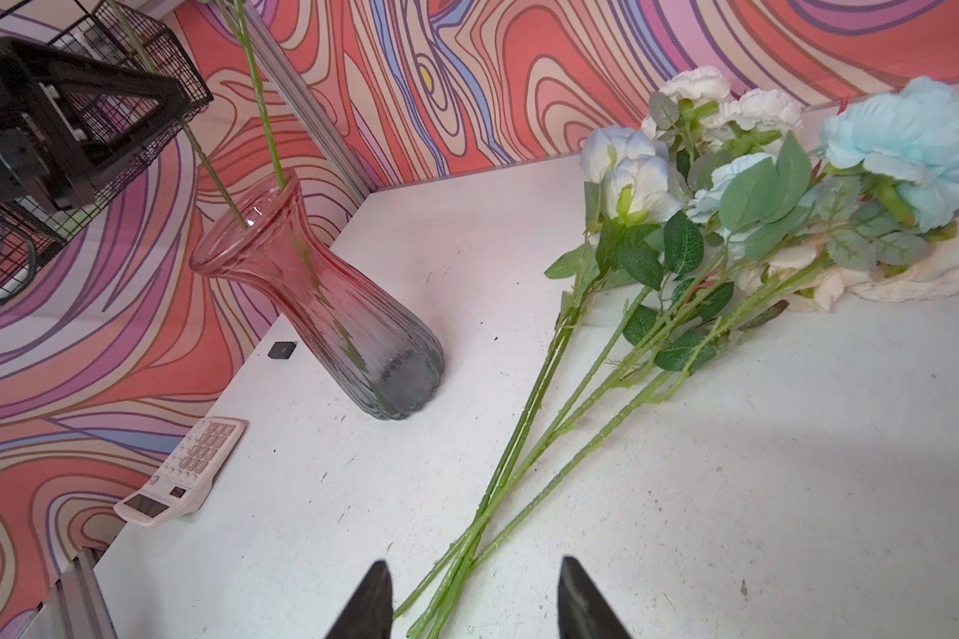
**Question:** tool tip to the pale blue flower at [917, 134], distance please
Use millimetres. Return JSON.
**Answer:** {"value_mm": 290}

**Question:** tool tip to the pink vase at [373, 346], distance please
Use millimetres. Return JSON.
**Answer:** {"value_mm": 270}

